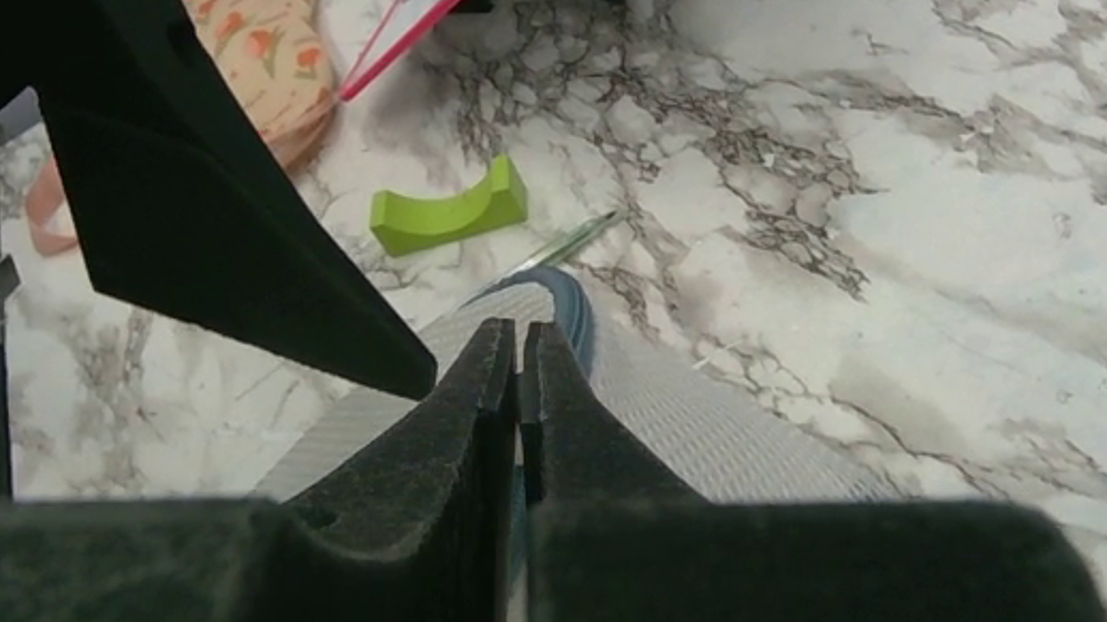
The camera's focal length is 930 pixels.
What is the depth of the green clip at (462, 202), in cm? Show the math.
Physical size ≈ 7.9 cm
Edges: (373, 229), (523, 185)
Size in the image = √((523 - 373)² + (229 - 185)²) = 156 px
Distance = focal length · physical size / size in the image = 930 · 7.9 / 156 = 47.1 cm
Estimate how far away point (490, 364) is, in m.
0.120
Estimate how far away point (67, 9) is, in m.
0.143
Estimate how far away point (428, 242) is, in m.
0.472
